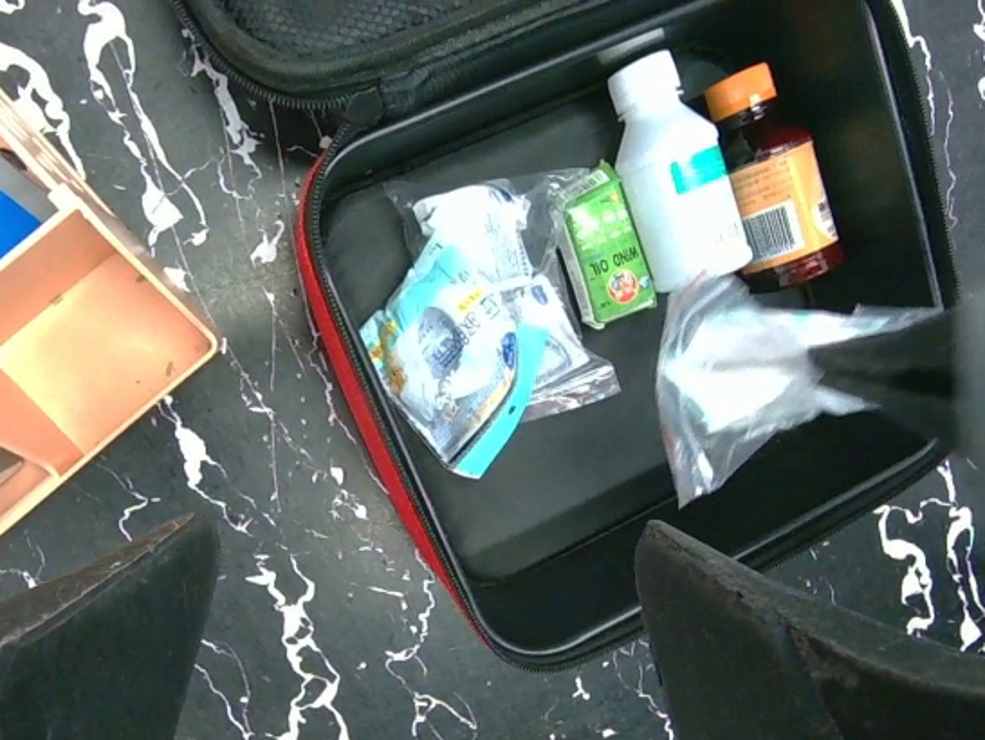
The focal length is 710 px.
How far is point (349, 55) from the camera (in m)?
0.23
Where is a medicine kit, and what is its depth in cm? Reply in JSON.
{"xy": [453, 98], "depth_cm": 25.0}
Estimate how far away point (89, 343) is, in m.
0.31
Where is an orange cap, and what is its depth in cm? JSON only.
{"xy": [745, 89], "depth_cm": 31.7}
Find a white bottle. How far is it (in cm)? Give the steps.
Pixel: (670, 163)
Opposite edges: (625, 185), (721, 154)
Span in pixels = sqrt((721 - 625)^2 + (185 - 154)^2) = 101 px
Actual span ≈ 4.2 cm
Distance from the camera = focal length * actual span / span in pixels = 710 * 4.2 / 101 = 29.5 cm
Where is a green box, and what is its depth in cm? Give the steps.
Pixel: (601, 251)
Opposite edges: (565, 257), (635, 234)
Span in pixels = sqrt((635 - 565)^2 + (257 - 234)^2) = 74 px
Actual span ≈ 3.4 cm
Distance from the camera = focal length * actual span / span in pixels = 710 * 3.4 / 74 = 32.6 cm
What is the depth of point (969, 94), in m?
0.39
